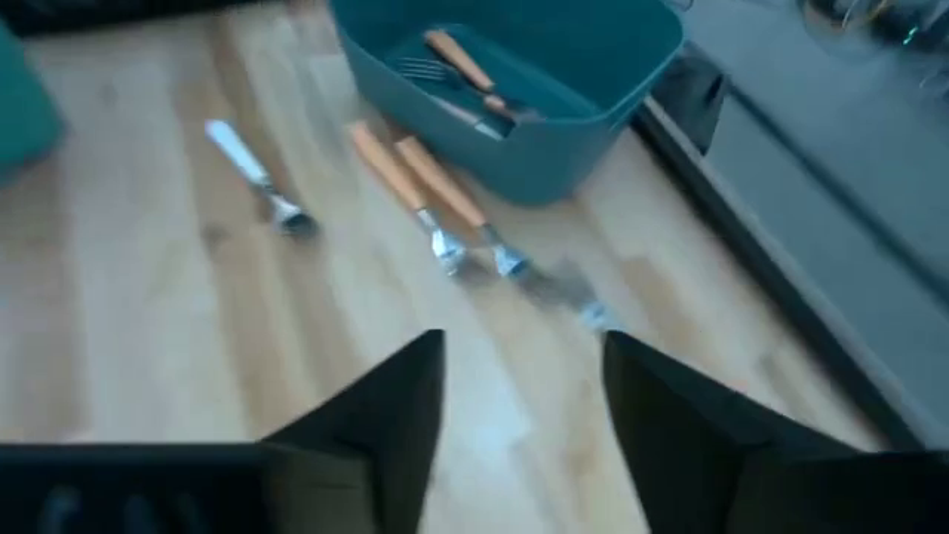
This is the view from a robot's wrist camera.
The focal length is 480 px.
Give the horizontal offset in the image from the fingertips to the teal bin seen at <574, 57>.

8.1 cm right

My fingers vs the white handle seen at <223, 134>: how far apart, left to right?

23.8 cm left

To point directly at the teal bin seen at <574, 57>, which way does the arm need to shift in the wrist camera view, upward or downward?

up

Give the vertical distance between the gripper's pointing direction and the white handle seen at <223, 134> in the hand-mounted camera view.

1.9 cm up

